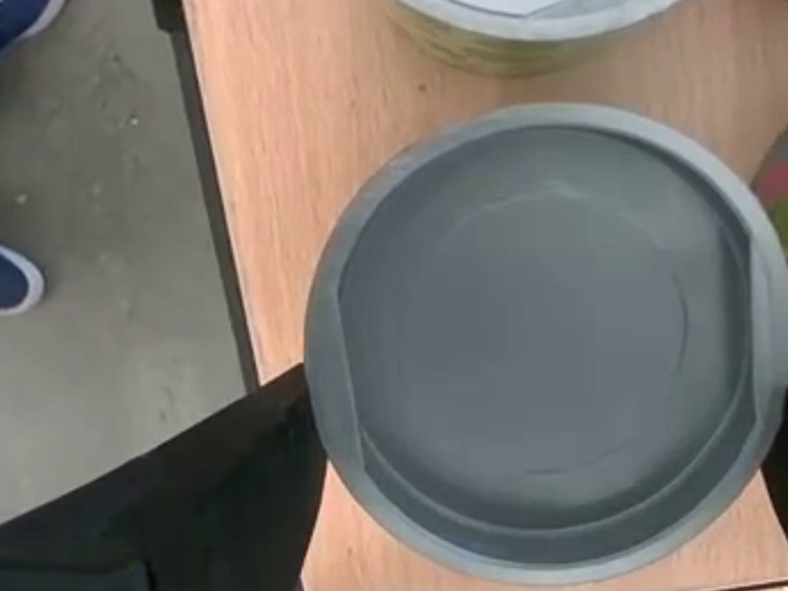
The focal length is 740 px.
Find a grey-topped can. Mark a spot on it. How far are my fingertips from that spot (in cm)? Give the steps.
Where the fingertips would meet: pixel (555, 388), depth: about 10.9 cm
Grey-topped can: pixel (544, 336), depth: about 10.1 cm
Ahead = object depth - fingertip depth = 10.1 - 10.9 = -0.8 cm
Right of the fingertips: about -0.2 cm
Down from the fingertips: about -0.8 cm
Distance = sqrt(ahead^2 + right^2 + down^2) = sqrt((-0.8)^2 + (-0.2)^2 + (-0.8)^2) = 1.1 cm
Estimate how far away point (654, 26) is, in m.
0.144
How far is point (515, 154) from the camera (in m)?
0.095
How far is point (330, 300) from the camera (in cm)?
9.3
